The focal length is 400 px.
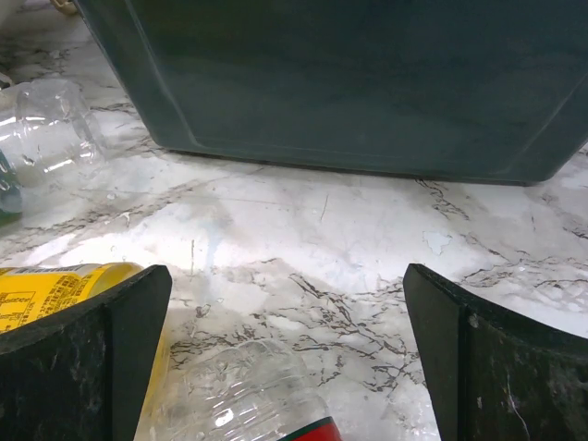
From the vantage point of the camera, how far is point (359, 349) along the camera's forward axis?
7.84 inches

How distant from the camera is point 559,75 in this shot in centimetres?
17.1

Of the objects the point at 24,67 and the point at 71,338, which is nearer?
the point at 71,338

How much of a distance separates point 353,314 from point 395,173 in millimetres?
101

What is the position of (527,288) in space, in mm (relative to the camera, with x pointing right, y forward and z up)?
(127, 214, -37)

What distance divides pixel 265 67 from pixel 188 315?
0.13 metres

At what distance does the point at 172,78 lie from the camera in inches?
8.10

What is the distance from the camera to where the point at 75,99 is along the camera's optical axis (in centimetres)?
24.2

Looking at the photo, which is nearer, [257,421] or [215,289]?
[257,421]

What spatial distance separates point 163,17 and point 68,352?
0.481 feet

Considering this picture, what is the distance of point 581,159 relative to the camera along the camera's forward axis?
0.853 ft

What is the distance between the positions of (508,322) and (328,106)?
0.14 meters

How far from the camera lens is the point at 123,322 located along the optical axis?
0.11 metres

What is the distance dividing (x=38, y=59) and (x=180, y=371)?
29.8 cm

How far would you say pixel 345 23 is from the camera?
0.530 ft

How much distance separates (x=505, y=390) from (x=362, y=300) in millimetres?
138

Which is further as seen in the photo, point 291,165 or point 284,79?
point 291,165

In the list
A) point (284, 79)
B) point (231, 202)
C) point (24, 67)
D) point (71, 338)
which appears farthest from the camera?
point (24, 67)

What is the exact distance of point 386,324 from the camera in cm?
20.6

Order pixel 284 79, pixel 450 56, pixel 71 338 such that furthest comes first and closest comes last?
pixel 284 79
pixel 450 56
pixel 71 338

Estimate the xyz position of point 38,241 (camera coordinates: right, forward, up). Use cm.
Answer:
(-15.2, 24.0, -1.3)

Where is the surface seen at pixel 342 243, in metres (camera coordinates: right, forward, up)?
(0.028, 0.233, -0.013)

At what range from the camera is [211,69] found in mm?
196
